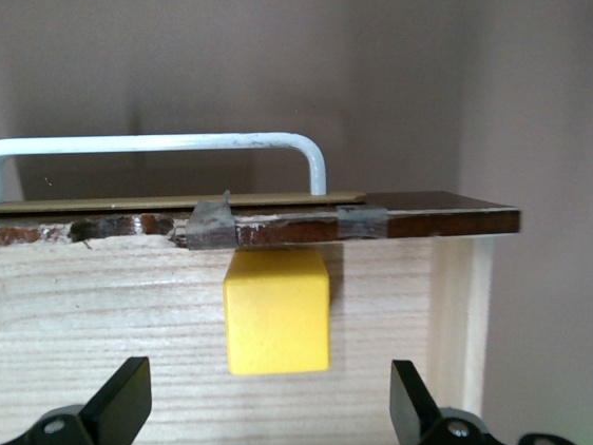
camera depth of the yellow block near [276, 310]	0.19 metres
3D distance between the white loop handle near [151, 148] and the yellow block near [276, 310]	0.10 metres
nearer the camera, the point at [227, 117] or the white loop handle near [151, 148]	the white loop handle near [151, 148]
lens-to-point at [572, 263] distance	0.37 metres
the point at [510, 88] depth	0.32 metres
